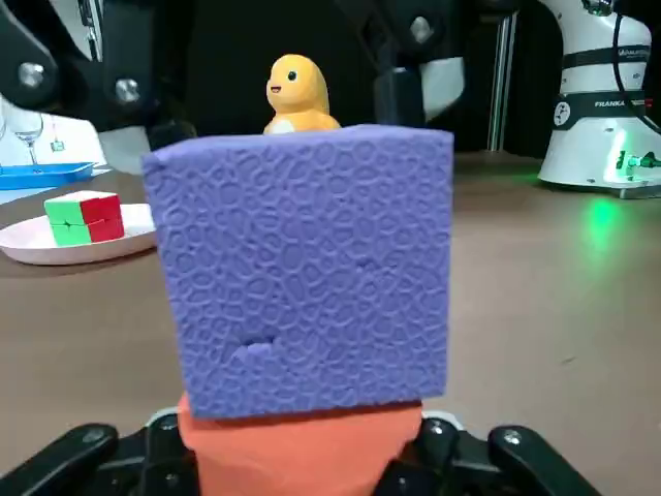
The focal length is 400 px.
(1) If the small multicoloured cube at pixel x=84, y=217 is dragged toward the orange foam block at pixel x=326, y=454, which side of the small multicoloured cube at pixel x=84, y=217 trails, right or left?
Options: left | right
Solution: left
(2) Is the small multicoloured cube at pixel x=84, y=217's pixel column index in the image lower than the purple foam block at pixel x=304, y=243's?
Options: no | yes
Solution: yes
(3) If a depth image from this camera shows near things brighter, would the orange foam block at pixel x=326, y=454 appear brighter than the small multicoloured cube at pixel x=84, y=217?
Options: yes | no
Solution: yes
(4) Suppose the image is a map with north at the bottom. Is the orange foam block at pixel x=326, y=454 north of the purple foam block at pixel x=304, y=243?
Options: yes | no
Solution: yes
(5) Flicking between left and right images of a stereo camera here, which would appear to jump less: the orange foam block at pixel x=326, y=454 or the small multicoloured cube at pixel x=84, y=217?
Options: the small multicoloured cube | the orange foam block
Solution: the small multicoloured cube
